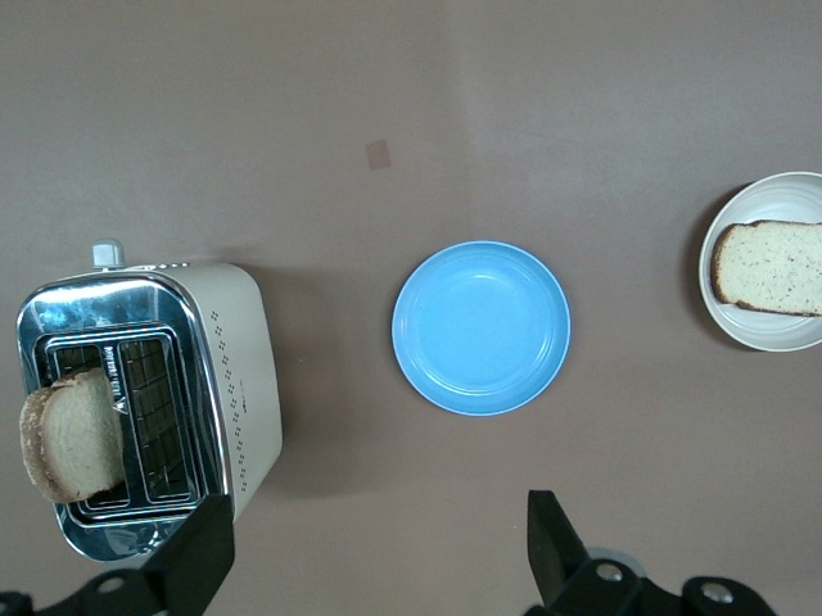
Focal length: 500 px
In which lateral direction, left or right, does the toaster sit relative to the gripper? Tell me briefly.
Going by the photo, left.
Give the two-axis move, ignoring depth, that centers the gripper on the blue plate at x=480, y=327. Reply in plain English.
Needs 0.085 m to the right and 0.010 m up to point at the blue plate.
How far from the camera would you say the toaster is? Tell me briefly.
0.397 m from the camera.
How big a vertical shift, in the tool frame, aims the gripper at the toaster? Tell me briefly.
About 0.023 m up.
